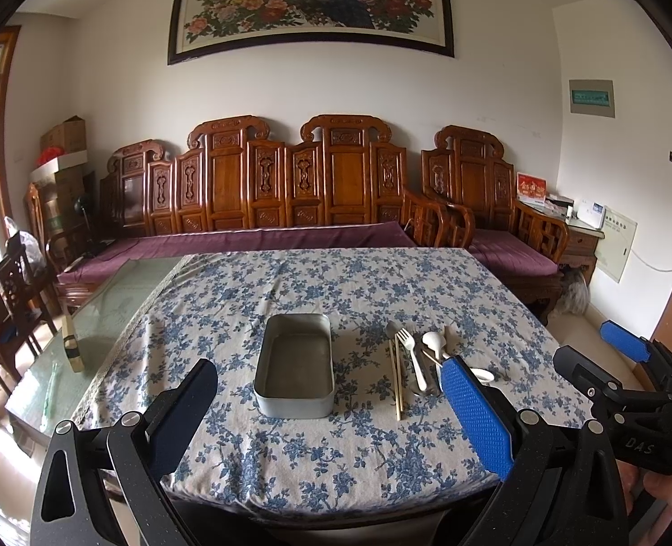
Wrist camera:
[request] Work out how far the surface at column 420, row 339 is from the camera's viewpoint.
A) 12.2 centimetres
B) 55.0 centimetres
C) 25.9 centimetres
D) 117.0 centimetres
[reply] B)
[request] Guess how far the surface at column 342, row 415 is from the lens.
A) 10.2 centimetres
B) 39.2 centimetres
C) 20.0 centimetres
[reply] B)
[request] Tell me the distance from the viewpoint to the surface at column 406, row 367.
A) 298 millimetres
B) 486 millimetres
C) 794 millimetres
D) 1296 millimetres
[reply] B)
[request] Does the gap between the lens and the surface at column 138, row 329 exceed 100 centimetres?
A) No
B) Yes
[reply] A)
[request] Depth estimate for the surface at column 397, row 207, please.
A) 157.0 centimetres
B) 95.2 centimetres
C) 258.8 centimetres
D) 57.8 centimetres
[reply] A)
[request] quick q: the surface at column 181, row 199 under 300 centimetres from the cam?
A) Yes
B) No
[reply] A)
